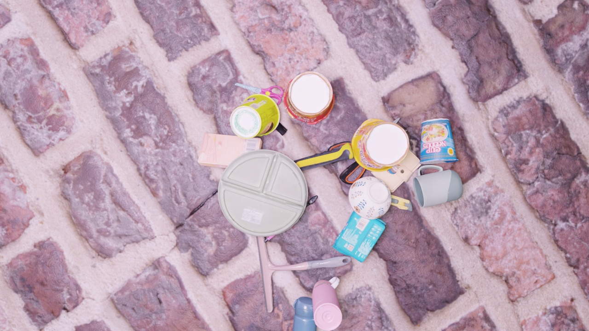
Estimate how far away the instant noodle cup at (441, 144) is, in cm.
109.8
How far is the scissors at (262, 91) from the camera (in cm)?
112.9
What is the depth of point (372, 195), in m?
1.06
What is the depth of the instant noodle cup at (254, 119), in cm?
106.3
